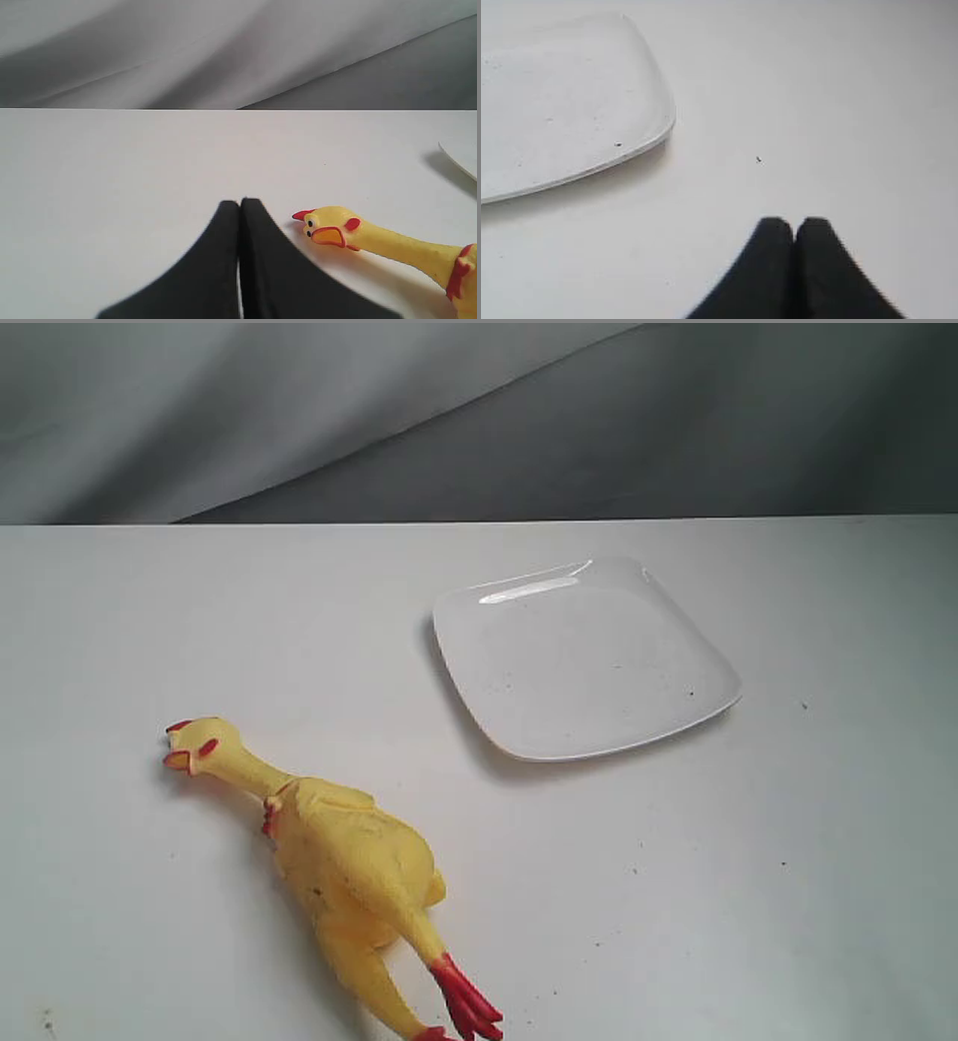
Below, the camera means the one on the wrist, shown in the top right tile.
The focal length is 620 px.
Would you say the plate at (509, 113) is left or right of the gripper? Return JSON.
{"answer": "left"}
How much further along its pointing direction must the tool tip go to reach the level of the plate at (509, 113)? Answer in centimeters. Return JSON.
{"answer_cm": 34.5}
